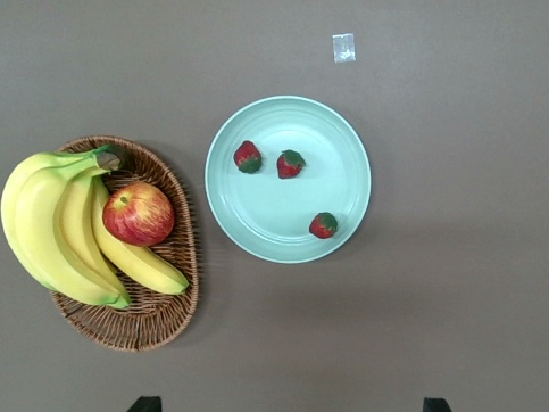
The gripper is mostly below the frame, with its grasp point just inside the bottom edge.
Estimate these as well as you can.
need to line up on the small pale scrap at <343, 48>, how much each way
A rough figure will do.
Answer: 35 mm right / 252 mm up
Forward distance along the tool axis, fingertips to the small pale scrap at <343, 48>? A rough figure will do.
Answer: Roughly 364 mm
